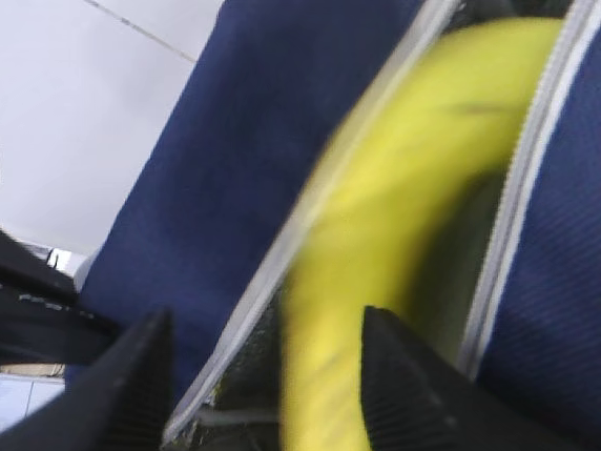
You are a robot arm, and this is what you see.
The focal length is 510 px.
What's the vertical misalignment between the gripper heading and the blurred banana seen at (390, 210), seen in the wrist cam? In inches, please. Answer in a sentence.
In the end effector frame, the vertical misalignment between the approach axis and the blurred banana seen at (390, 210) is 1.0 inches up.
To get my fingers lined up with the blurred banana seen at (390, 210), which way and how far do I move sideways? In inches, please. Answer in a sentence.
I need to move sideways to line up with the blurred banana seen at (390, 210), and the move is 1.3 inches right.
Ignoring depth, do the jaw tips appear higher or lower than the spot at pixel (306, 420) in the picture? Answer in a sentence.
The jaw tips are higher in the picture.
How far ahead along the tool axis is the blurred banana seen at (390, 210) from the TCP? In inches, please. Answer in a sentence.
Along where the gripper points, the separation between its tips and the blurred banana seen at (390, 210) is 0.8 inches.
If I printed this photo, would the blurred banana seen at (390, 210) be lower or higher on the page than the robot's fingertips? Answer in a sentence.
The blurred banana seen at (390, 210) is higher in the photo.
